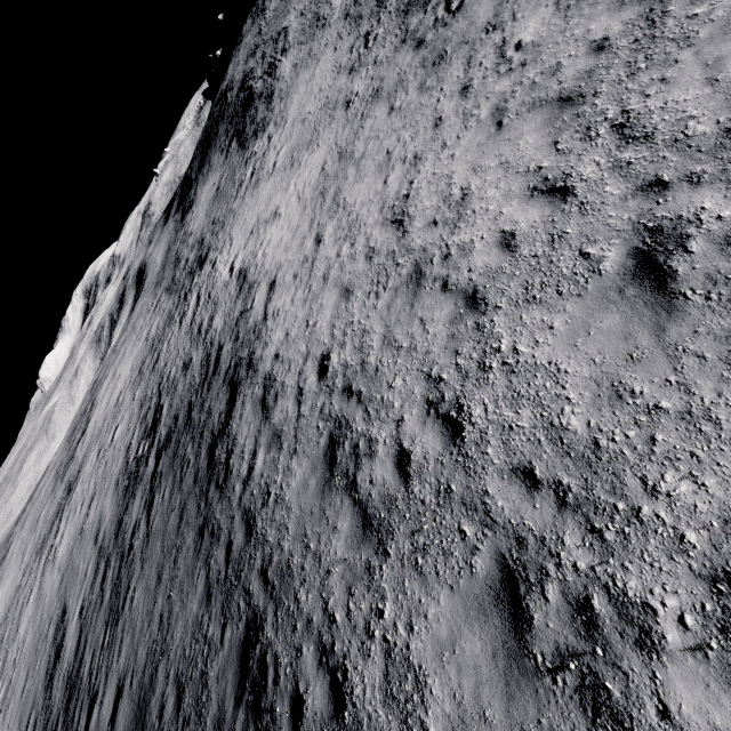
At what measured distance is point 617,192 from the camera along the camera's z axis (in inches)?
201

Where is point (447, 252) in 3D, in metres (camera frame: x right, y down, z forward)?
(1.63, -2.24, 7.27)

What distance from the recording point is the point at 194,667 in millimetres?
8328

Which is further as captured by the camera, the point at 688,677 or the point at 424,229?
the point at 424,229

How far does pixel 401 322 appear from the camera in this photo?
7.39m

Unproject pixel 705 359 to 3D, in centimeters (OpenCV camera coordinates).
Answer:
(338, -6, 363)

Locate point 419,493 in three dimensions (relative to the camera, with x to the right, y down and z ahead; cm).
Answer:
(81, 191, 543)

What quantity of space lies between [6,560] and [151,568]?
4291 cm

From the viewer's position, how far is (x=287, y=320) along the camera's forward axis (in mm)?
11656

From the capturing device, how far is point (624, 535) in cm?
352

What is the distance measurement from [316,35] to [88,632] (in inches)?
1572

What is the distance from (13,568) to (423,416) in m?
47.4

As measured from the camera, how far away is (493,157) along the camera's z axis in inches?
295

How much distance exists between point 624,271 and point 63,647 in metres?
26.6

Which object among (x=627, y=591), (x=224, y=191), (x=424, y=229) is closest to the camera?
(x=627, y=591)

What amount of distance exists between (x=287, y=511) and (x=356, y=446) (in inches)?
91.0

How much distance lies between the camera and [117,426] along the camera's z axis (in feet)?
84.7

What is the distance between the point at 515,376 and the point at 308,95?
26693 millimetres

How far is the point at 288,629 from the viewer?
640 centimetres

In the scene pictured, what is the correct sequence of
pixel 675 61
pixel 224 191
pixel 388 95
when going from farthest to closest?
pixel 224 191 → pixel 388 95 → pixel 675 61

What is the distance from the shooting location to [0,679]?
79.6ft

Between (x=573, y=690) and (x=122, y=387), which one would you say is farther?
(x=122, y=387)
